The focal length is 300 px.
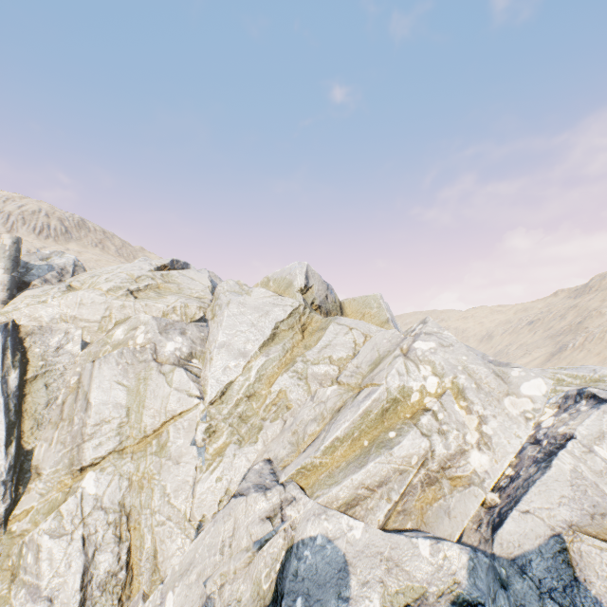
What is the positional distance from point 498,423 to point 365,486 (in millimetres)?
3834

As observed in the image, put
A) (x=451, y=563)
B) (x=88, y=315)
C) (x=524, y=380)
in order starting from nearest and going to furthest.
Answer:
1. (x=451, y=563)
2. (x=524, y=380)
3. (x=88, y=315)

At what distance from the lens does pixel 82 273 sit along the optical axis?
23.1 m

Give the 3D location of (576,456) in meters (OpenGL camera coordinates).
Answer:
(6.35, -3.57, -7.07)

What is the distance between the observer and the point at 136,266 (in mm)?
24391

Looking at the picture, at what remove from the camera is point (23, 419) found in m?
15.8

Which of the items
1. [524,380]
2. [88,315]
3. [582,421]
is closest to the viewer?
[582,421]

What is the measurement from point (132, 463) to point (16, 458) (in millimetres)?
6702

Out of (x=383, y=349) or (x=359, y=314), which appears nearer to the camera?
(x=383, y=349)

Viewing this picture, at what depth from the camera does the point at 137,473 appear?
12656 millimetres

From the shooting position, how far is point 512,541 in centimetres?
630

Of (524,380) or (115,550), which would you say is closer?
(524,380)

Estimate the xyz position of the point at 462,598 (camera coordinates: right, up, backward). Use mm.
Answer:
(2599, -4833, -4965)

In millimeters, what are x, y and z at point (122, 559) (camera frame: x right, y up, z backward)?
(-6539, -9251, -10984)

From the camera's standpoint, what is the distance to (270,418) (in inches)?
516

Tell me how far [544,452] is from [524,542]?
93.3 inches

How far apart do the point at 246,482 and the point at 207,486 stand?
7.45ft

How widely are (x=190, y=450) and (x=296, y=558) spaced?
24.0ft

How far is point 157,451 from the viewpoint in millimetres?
12898

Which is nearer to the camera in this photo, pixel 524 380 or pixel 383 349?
pixel 524 380

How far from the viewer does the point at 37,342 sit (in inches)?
714

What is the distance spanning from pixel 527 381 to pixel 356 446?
5.31 meters

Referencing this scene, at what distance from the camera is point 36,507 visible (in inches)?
523
